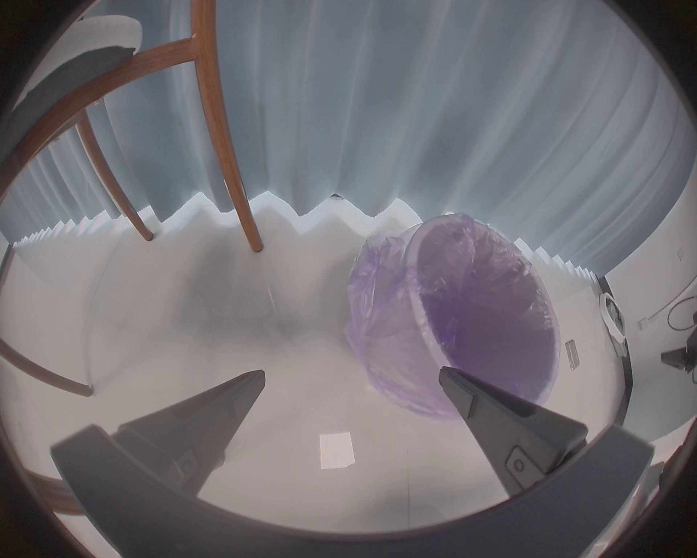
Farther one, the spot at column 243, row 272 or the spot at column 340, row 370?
The more distant is the spot at column 243, row 272.

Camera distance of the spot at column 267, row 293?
Close to 37.0cm.

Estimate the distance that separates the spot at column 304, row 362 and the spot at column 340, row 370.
Roughly 6.8cm.

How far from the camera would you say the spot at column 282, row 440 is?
It's 24.7cm away.

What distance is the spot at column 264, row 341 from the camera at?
Roughly 32.2cm.

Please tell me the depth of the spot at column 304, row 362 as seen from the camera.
It's 32.0cm away.

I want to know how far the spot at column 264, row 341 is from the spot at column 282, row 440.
Around 17.9cm.

